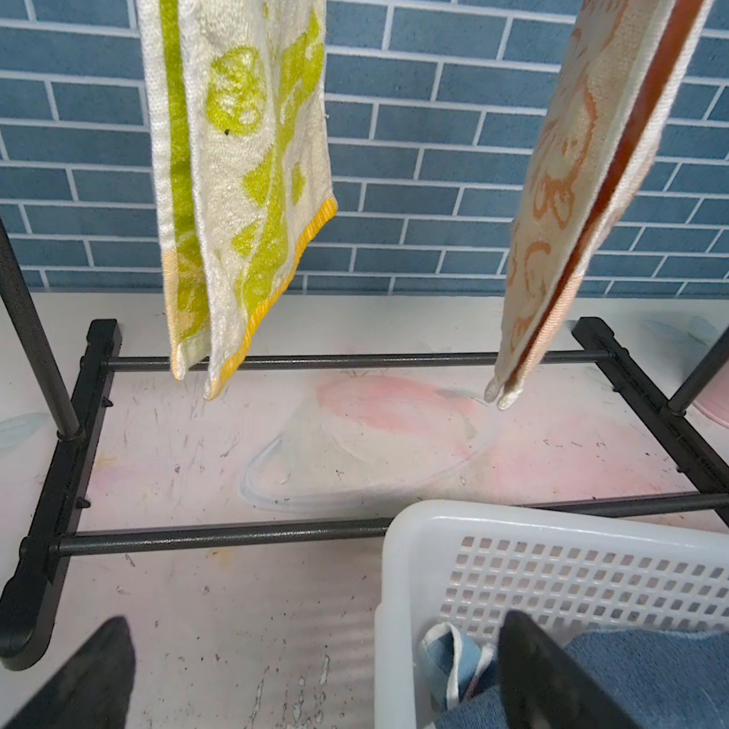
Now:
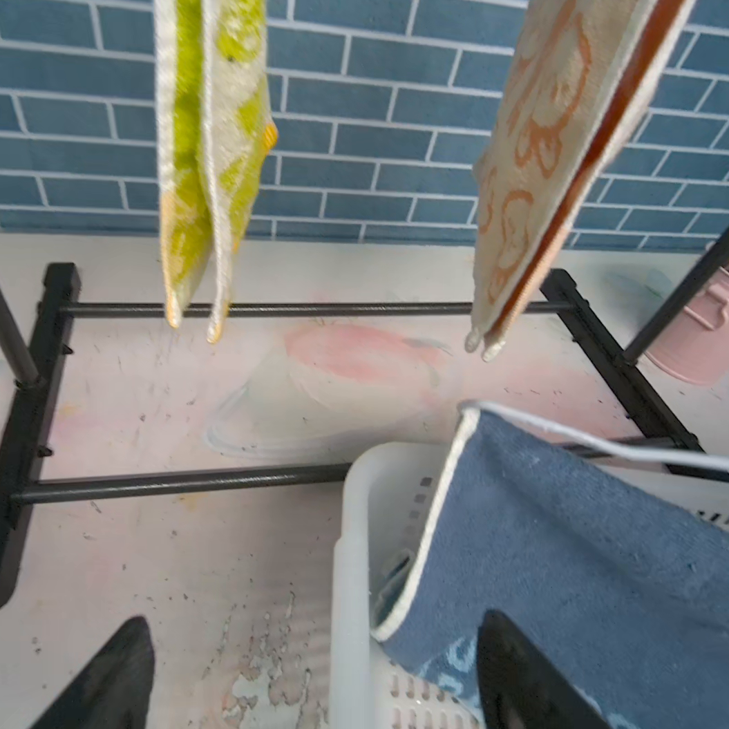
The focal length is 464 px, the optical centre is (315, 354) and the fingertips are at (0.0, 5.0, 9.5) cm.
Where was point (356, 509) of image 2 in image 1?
[396, 573]
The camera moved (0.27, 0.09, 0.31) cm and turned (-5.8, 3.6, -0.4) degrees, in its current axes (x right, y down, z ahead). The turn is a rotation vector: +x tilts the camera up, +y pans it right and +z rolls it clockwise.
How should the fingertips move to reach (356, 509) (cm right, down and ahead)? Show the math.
Same point in image 1: (396, 573)
Lens distortion: small
Without the rotation = (396, 573) rotated by (5.8, -3.6, 0.4) degrees = (362, 517)
Disparity in y = 517 - 509 = 8 px, too small to triangulate
Depth ≈ 24.3 cm
Right of the camera ≈ 2.1 cm
Down from the camera ≈ 7.6 cm
From the fingertips = (right, down, depth) - fingertips = (2.1, 7.6, 24.3) - (0.0, 5.0, 9.5) = (2.1, 2.6, 14.8) cm
Between the fingers? no
